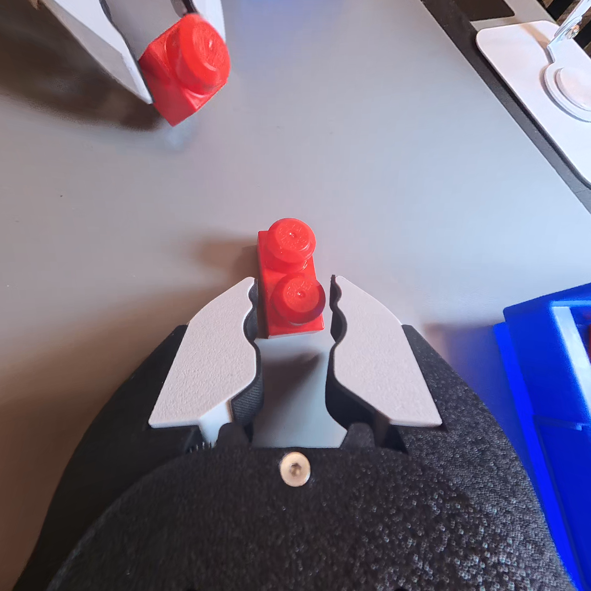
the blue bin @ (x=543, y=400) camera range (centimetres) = 13.5
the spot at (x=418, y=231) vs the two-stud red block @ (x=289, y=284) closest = two-stud red block @ (x=289, y=284)
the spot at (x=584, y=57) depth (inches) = 12.1
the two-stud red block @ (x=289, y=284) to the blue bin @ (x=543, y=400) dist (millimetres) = 152
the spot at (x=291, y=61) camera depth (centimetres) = 22.1
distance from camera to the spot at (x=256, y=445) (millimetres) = 136
